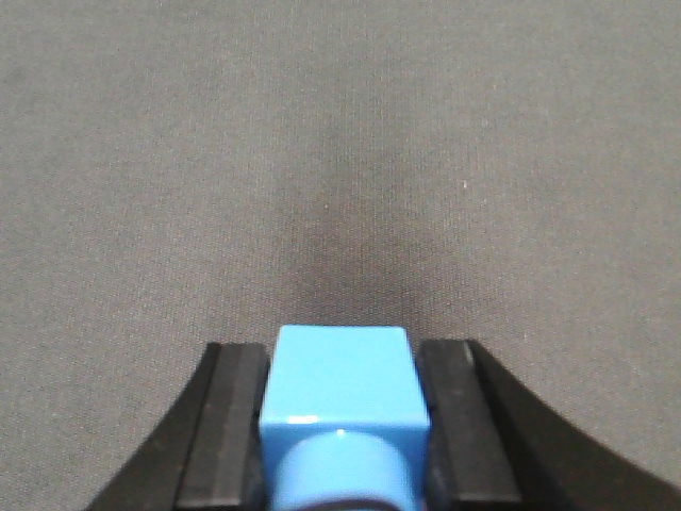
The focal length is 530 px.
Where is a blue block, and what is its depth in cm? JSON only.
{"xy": [346, 425], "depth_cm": 8.4}
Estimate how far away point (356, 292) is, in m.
0.31
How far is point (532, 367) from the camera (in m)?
0.29
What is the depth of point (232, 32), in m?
0.37
